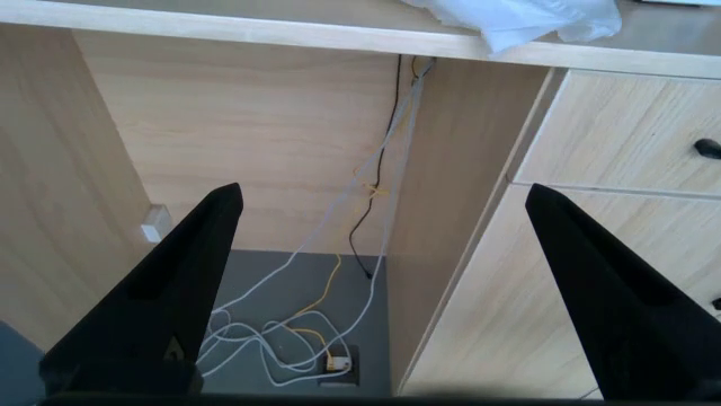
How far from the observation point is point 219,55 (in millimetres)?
839

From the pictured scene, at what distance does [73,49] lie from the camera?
0.811 meters

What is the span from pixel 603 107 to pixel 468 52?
0.158m

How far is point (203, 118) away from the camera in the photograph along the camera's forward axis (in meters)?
0.957

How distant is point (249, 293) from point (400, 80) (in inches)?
32.32

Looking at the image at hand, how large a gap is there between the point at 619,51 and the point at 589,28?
0.166 ft

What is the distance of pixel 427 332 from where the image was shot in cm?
76.0

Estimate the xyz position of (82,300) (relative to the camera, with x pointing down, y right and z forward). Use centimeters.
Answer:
(20.0, -67.7, 90.4)

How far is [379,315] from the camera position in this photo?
1227mm

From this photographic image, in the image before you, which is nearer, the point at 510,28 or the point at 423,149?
the point at 510,28

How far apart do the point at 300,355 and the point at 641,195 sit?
3.180 feet

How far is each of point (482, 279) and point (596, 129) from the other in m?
0.277

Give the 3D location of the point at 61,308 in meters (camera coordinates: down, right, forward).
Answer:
(0.204, -0.680, 0.846)

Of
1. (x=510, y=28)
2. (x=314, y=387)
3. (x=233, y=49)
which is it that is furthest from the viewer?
(x=314, y=387)

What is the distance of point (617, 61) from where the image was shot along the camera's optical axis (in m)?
0.329

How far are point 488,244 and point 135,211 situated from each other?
39.40 inches

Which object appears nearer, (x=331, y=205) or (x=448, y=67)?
(x=448, y=67)

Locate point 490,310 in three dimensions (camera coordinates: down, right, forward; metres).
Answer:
(0.162, 0.217, 0.655)

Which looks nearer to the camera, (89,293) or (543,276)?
(543,276)

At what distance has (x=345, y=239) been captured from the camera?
4.260ft

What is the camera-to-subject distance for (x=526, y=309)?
646 millimetres

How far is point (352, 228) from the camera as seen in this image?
1257 mm

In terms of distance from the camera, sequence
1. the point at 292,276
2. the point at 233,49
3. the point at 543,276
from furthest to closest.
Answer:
the point at 292,276, the point at 233,49, the point at 543,276
